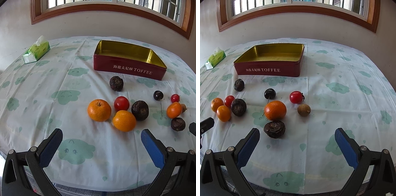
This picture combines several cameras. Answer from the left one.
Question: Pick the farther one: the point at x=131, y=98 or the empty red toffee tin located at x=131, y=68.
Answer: the empty red toffee tin located at x=131, y=68

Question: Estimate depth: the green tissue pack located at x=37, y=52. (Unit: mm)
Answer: 318 mm

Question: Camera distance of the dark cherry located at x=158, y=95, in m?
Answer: 0.193 m

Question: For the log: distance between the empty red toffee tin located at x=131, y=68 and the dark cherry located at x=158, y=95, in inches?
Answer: 4.3 in

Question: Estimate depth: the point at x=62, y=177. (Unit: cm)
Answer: 10.0 cm

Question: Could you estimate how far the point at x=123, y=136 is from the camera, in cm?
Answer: 14.9 cm

